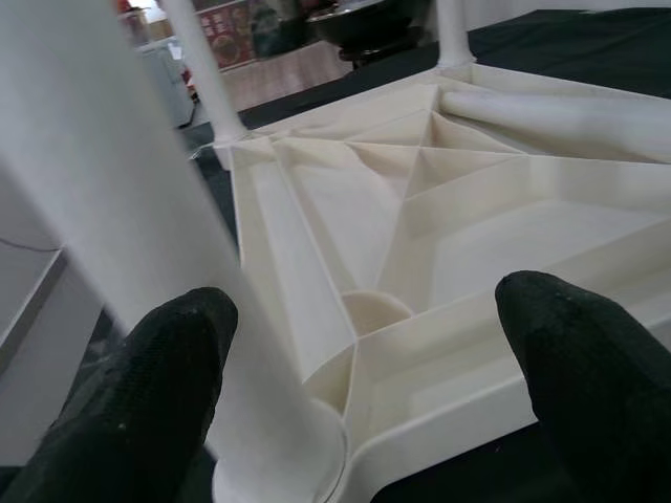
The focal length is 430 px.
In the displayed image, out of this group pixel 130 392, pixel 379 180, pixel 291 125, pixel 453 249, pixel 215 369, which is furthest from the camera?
pixel 291 125

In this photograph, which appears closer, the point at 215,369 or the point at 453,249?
the point at 215,369

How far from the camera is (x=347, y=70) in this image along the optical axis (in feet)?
3.793

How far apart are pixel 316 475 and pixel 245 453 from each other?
27mm

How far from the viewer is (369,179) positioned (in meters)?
0.368

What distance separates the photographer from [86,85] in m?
0.088

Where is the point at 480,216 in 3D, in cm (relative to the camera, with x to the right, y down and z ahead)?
(9.1, -2.3, 26.4)

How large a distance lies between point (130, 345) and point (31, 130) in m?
0.051

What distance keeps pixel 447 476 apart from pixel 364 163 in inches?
11.57

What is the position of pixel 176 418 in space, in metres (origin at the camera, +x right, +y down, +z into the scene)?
(-0.026, 0.027, 0.070)

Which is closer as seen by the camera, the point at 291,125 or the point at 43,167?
the point at 43,167

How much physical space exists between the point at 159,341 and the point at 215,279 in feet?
0.110

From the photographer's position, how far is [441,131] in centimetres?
40.7

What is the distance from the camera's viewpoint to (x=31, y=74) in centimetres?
8.3

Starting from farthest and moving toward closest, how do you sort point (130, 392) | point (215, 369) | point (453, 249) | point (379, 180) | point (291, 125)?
point (291, 125) > point (379, 180) > point (453, 249) > point (215, 369) > point (130, 392)

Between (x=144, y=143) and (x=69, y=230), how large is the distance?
26 millimetres

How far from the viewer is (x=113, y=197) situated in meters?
0.095

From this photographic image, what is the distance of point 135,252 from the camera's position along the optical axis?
100 mm

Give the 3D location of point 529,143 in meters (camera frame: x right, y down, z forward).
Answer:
(0.167, -0.094, 0.361)

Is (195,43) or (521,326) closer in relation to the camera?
(521,326)

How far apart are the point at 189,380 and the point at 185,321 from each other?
1.1 cm

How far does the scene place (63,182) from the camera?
92mm

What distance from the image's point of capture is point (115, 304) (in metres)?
0.100
